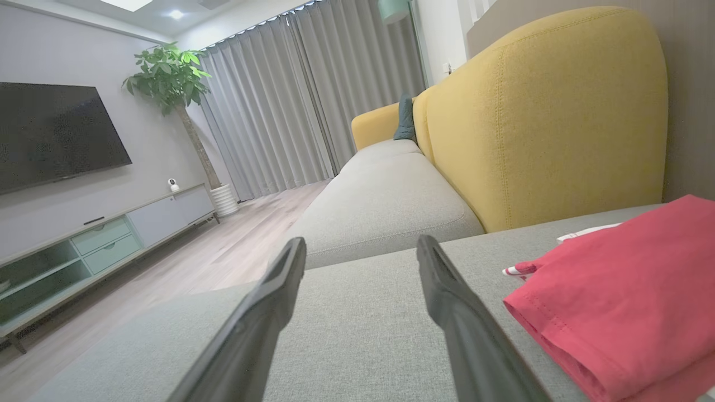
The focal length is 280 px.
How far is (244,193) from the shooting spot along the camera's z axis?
415.8cm

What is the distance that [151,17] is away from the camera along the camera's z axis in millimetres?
2903

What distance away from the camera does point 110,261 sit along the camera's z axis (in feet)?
6.392

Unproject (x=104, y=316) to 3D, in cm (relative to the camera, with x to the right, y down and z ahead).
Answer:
(-149.5, 55.3, 156.6)

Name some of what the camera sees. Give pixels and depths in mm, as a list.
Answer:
- garment (626, 291): 181 mm
- potted plant (172, 83): 2917 mm
- TV cabinet (95, 240): 1883 mm

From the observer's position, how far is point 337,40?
3.321m

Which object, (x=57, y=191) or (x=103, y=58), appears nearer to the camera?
(x=57, y=191)

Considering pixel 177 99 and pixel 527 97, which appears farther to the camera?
pixel 177 99

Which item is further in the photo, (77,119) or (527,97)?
(77,119)

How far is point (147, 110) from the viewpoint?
289.4 cm

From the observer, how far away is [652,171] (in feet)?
1.538

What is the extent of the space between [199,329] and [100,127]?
2968mm

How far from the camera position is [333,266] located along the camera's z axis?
1.627 feet

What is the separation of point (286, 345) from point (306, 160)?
3.758m

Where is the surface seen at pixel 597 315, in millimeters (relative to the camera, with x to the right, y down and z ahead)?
(165, 64, 184)

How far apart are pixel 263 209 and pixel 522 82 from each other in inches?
118.57

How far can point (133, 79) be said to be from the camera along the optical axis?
8.950 feet

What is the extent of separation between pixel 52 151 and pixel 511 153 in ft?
9.782
